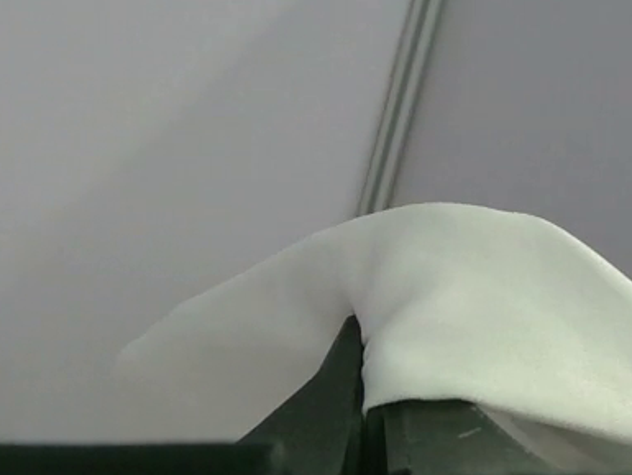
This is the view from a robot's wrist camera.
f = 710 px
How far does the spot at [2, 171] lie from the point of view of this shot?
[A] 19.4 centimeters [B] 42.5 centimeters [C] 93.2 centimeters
B
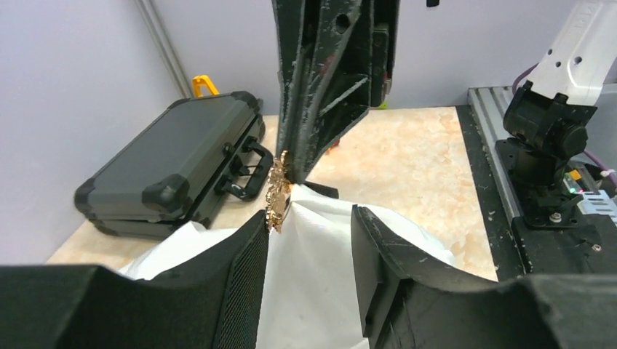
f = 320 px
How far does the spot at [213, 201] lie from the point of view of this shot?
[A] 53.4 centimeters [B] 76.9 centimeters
A
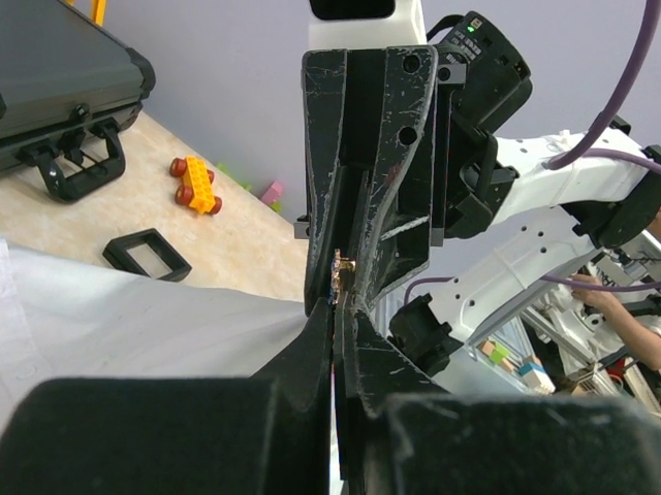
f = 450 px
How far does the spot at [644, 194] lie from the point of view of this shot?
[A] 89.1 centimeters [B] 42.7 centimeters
B
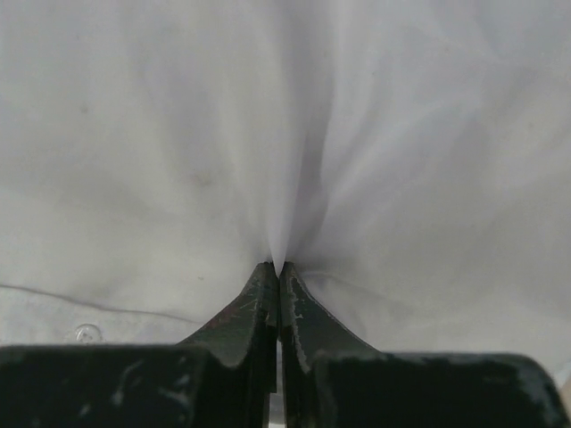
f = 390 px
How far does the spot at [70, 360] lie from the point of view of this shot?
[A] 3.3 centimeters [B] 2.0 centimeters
A
